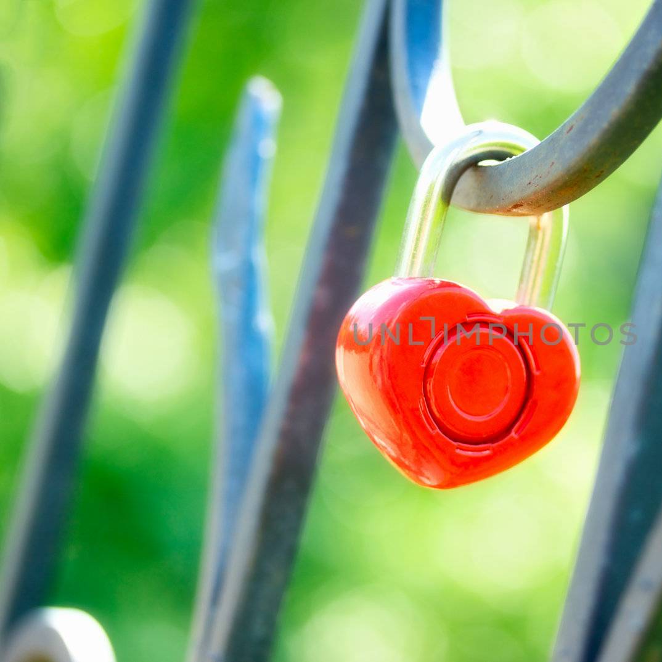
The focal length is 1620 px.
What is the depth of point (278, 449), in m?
0.393
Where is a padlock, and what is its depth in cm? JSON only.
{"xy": [460, 341], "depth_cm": 32.1}
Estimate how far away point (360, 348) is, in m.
0.317
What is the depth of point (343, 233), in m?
0.399
